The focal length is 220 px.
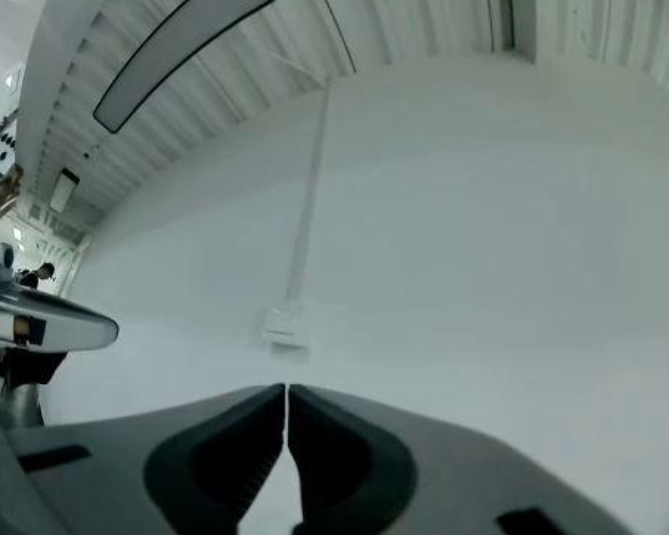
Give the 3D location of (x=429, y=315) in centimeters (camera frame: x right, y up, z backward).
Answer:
(16.7, -8.2, -38.3)

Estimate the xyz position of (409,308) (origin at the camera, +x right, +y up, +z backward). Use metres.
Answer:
(0.137, -0.072, -0.399)

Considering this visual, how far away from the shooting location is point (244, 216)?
68.3cm

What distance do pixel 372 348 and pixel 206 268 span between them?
0.560 meters

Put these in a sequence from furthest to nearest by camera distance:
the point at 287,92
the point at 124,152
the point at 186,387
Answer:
the point at 124,152
the point at 287,92
the point at 186,387

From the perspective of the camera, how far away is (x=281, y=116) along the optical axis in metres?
0.972

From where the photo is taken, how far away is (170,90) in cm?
93.0

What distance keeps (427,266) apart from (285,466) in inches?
18.13

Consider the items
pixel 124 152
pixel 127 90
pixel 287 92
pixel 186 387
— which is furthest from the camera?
pixel 124 152

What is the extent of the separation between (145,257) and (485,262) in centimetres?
129.1

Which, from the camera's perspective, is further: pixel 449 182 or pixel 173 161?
pixel 173 161

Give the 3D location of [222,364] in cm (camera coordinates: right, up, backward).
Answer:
(-26.3, -23.6, -46.3)

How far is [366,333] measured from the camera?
402 mm

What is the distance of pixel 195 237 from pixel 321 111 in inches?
29.05

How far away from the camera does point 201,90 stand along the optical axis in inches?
38.29

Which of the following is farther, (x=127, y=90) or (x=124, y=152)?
(x=124, y=152)

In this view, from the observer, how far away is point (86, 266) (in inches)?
56.69

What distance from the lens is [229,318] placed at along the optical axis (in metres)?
0.516

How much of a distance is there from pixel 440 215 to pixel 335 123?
0.557 m

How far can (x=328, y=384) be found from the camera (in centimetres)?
37.9

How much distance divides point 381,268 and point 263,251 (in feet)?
1.029

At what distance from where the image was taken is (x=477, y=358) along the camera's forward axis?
1.079ft

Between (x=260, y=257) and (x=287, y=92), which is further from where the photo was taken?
(x=287, y=92)
